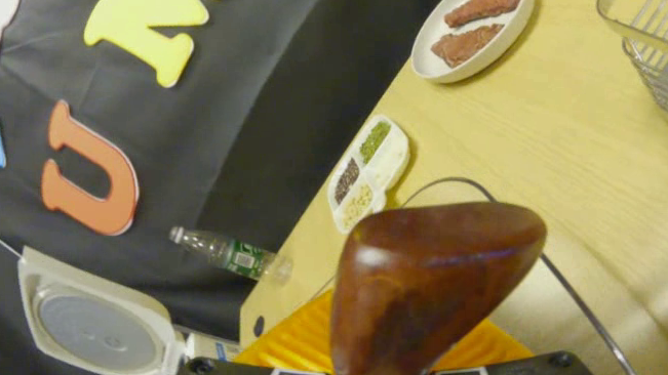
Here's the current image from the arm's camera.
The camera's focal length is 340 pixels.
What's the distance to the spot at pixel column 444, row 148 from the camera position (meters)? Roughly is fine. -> 0.32
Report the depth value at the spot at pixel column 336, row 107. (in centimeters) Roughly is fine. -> 61
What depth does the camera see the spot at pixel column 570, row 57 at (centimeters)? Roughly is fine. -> 20
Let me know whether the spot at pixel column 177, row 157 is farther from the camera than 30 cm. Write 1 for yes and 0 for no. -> 1
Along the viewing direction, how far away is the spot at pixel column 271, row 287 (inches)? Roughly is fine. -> 24
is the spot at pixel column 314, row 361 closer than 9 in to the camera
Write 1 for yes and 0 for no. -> 1
